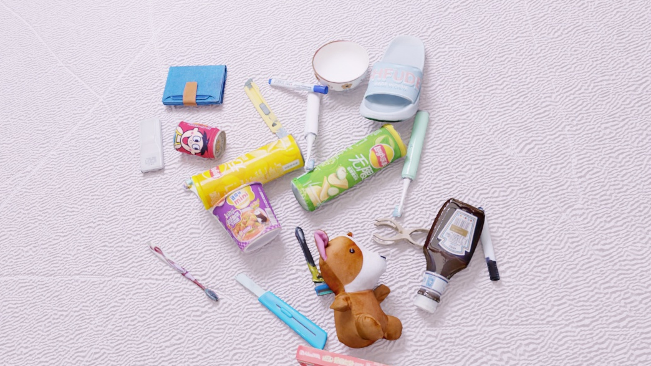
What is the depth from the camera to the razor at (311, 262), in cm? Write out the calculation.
Edge pixels: (295, 228), (326, 294)
Physical size across the line of sight ≈ 13.4 cm
Apparent size = √((326 - 295)² + (294 - 228)²) = 73 px
Focal length ≈ 570 px
Distance from the camera = focal length × physical size / apparent size = 570 × 13.4 / 73 = 104.6 cm
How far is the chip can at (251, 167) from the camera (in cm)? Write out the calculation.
Edge pixels: (196, 194), (299, 148)
Physical size across the line of sight ≈ 21.7 cm
Apparent size = √((299 - 196)² + (194 - 148)²) = 113 px
Distance from the camera = focal length × physical size / apparent size = 570 × 21.7 / 113 = 109.5 cm
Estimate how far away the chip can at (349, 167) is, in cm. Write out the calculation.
Edge pixels: (296, 199), (400, 136)
Physical size across the line of sight ≈ 22.7 cm
Apparent size = √((400 - 296)² + (199 - 136)²) = 122 px
Distance from the camera = focal length × physical size / apparent size = 570 × 22.7 / 122 = 106.1 cm
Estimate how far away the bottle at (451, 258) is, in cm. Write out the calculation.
Edge pixels: (468, 204), (420, 309)
Physical size across the line of sight ≈ 19.7 cm
Apparent size = √((468 - 420)² + (309 - 204)²) = 115 px
Distance from the camera = focal length × physical size / apparent size = 570 × 19.7 / 115 = 97.6 cm
